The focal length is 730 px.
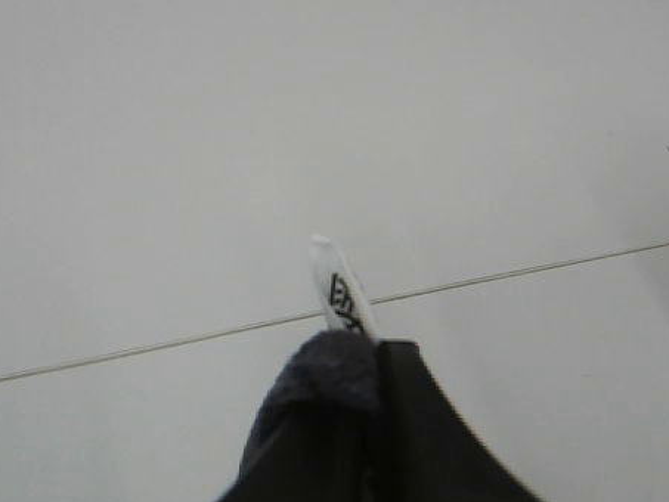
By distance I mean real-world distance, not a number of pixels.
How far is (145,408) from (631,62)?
55.7 centimetres

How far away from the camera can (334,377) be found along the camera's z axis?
0.103m

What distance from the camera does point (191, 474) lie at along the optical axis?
0.471m

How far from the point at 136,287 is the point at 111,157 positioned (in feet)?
0.478

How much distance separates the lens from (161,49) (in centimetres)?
73.7

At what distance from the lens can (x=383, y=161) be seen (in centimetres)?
63.5

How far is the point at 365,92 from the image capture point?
69.2cm

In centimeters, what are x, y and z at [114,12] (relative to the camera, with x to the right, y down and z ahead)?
(-23.5, -25.5, 77.9)

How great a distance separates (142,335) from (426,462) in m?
0.475

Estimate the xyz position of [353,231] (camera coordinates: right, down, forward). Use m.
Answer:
(0.016, -0.016, 0.587)

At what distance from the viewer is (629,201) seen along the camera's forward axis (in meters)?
0.601

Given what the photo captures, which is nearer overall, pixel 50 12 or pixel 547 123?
pixel 547 123

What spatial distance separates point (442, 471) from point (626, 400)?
0.457 meters

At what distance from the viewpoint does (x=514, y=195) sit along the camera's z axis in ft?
1.995

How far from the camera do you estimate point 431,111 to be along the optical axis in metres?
0.675

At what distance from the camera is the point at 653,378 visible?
50.1cm

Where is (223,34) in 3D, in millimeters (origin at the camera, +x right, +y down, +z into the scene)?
(-115, -225, 752)

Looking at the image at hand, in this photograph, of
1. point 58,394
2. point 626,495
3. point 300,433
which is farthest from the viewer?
point 58,394

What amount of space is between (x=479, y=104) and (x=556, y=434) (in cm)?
32.7

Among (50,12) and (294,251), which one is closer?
(294,251)

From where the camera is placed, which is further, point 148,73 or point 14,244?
point 148,73

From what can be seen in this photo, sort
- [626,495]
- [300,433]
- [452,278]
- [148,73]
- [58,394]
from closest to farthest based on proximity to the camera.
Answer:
[300,433] < [626,495] < [58,394] < [452,278] < [148,73]

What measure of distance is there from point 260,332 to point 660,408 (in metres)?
0.278
